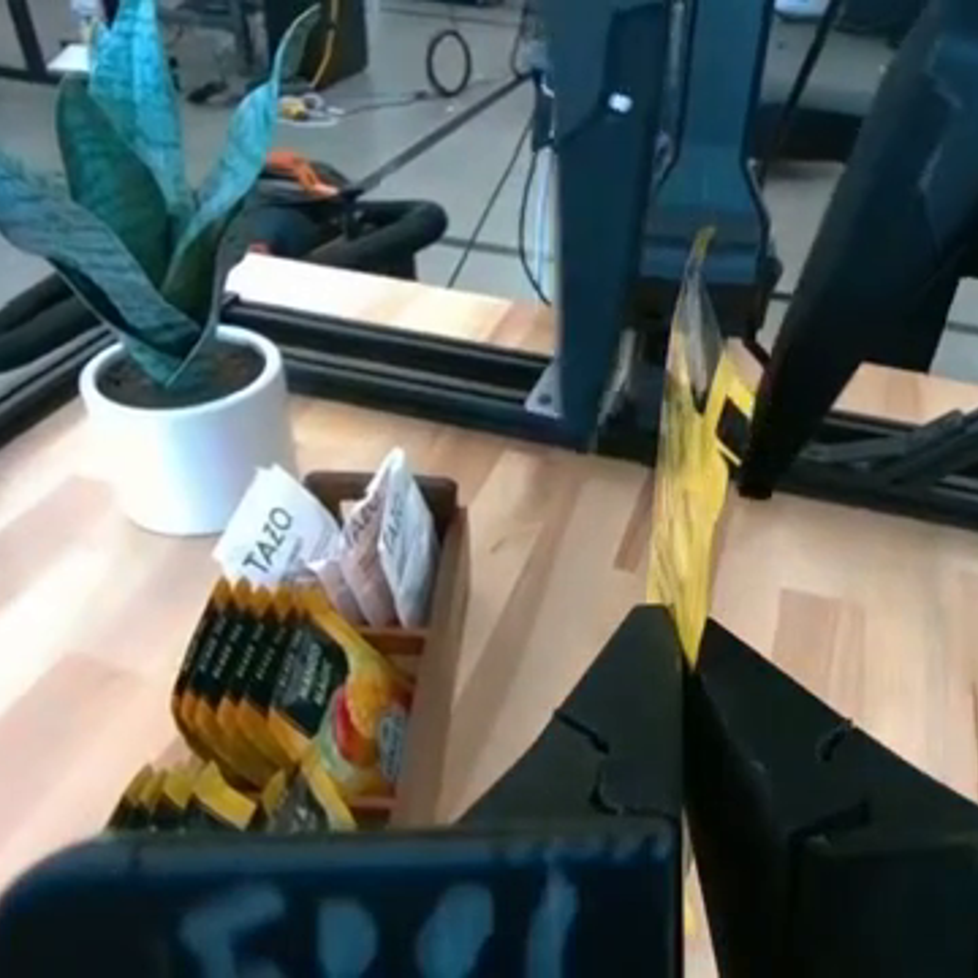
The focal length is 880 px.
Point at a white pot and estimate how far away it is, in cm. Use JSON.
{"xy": [183, 452], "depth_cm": 42.7}
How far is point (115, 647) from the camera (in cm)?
39.4
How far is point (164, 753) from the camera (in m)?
0.353
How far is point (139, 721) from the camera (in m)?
0.365
